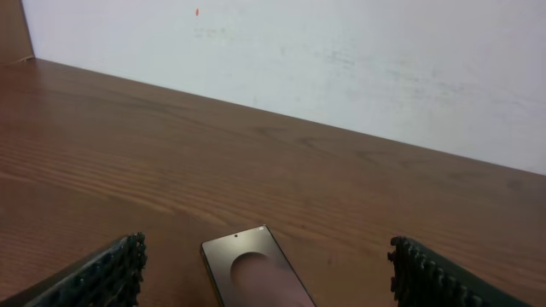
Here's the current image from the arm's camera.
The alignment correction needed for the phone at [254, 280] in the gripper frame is 2 cm to the left and 15 cm down.
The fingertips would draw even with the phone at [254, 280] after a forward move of 11 cm.
